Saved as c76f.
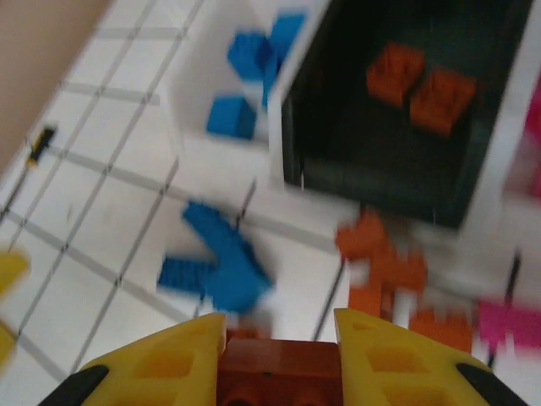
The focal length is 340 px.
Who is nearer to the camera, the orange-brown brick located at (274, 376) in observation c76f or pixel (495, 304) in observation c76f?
the orange-brown brick located at (274, 376) in observation c76f
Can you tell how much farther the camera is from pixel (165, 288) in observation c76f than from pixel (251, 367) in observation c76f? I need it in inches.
around 8.1 inches
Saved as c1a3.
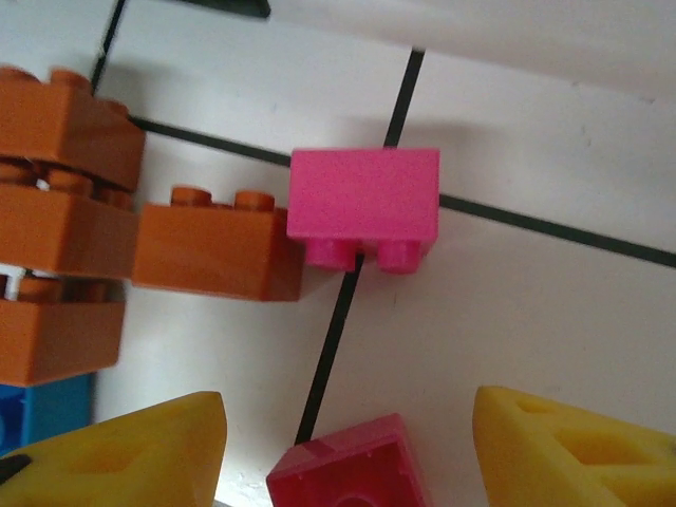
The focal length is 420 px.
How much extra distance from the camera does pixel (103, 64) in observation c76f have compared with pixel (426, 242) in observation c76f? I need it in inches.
around 10.1 inches
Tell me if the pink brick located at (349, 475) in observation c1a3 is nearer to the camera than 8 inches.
yes
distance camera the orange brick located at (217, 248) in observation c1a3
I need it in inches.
around 3.5 inches
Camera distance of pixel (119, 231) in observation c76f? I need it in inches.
around 13.7 inches
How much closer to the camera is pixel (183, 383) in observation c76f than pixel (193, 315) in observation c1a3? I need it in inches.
2.5 inches
